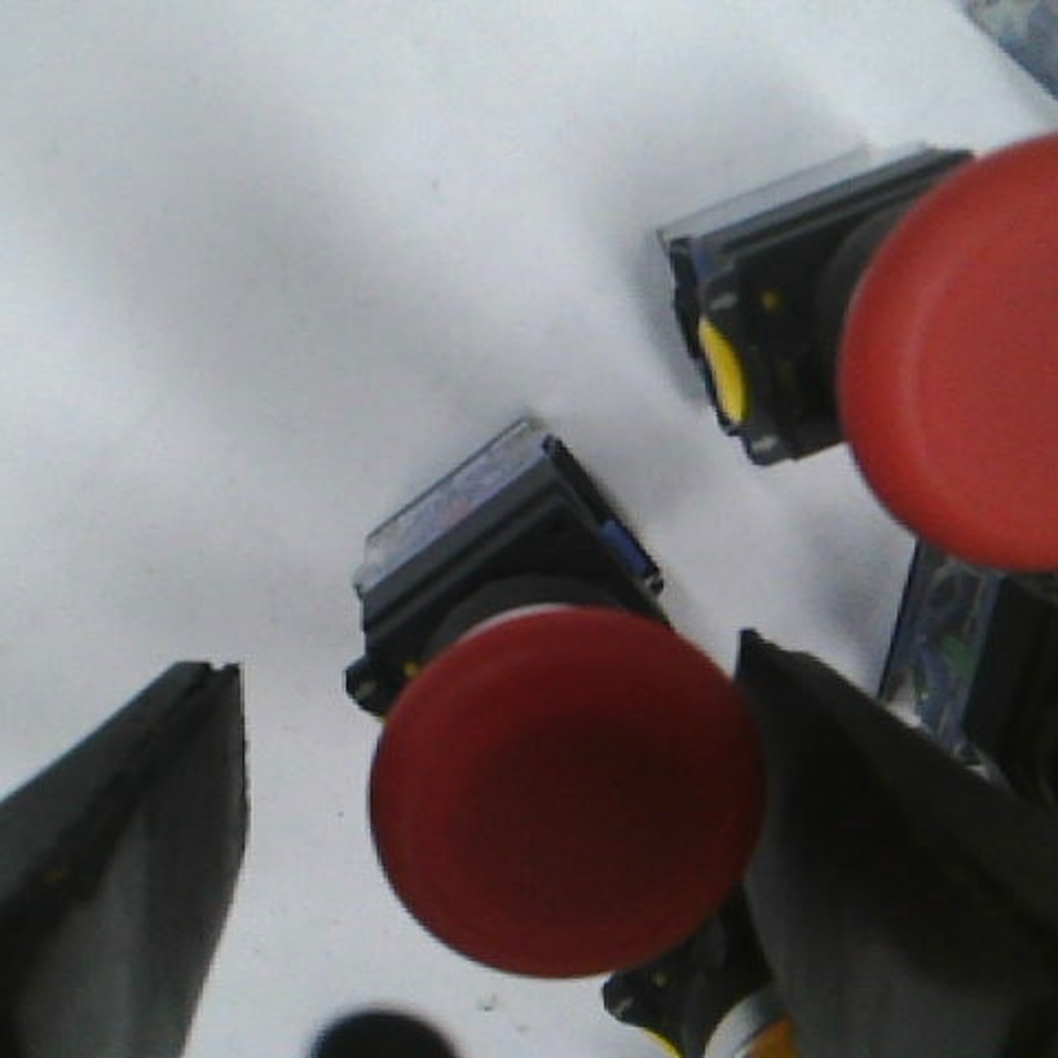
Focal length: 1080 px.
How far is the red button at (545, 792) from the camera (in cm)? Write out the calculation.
True span ≈ 3.7 cm
Endpoints: (371, 792), (761, 792)
Span in pixels = 761 - 371 = 390 px
Distance from the camera = focal length × true span / span in pixels = 1080 × 3.7 / 390 = 10.2 cm
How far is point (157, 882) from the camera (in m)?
0.093
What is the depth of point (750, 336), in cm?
12.8
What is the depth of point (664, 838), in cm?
10.3
